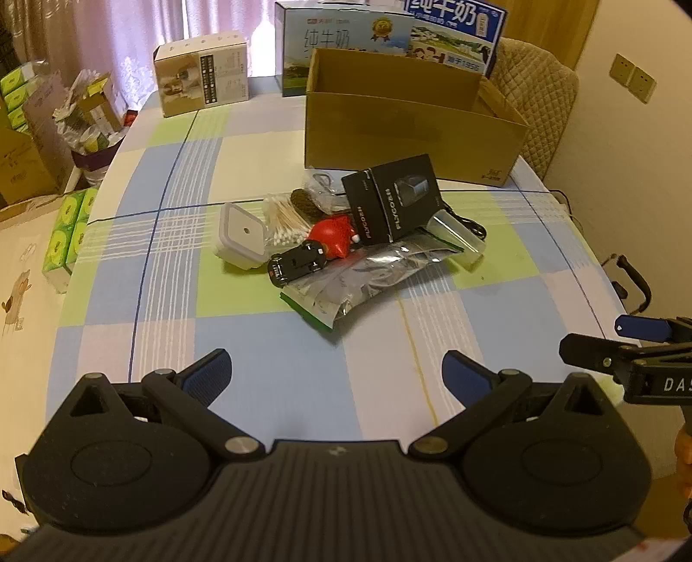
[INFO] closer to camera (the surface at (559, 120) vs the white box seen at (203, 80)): The white box seen at (203, 80)
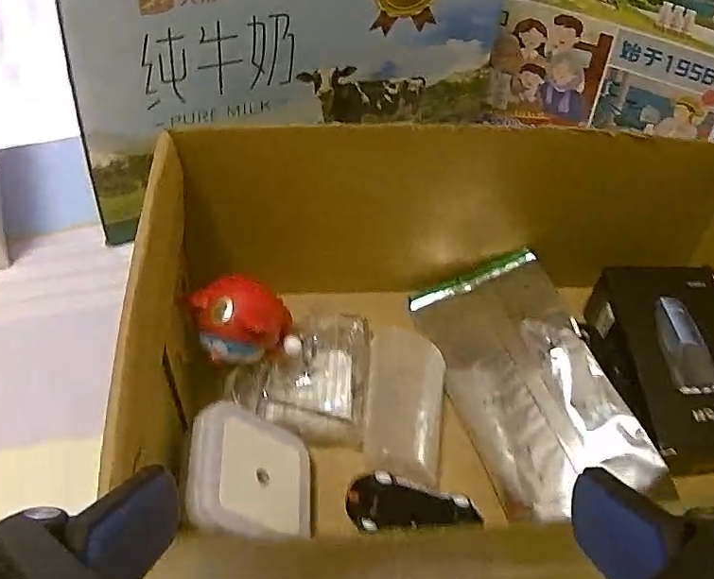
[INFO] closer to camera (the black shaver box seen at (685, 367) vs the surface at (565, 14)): The black shaver box seen at (685, 367)
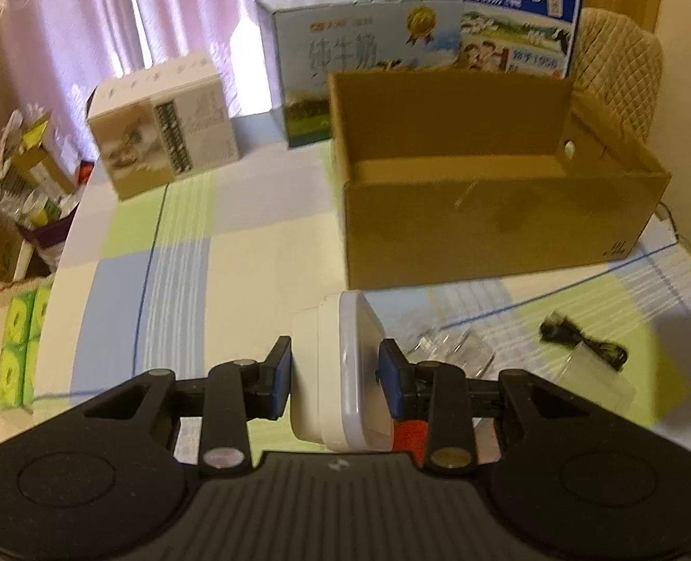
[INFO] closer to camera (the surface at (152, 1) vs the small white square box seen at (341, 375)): The small white square box seen at (341, 375)
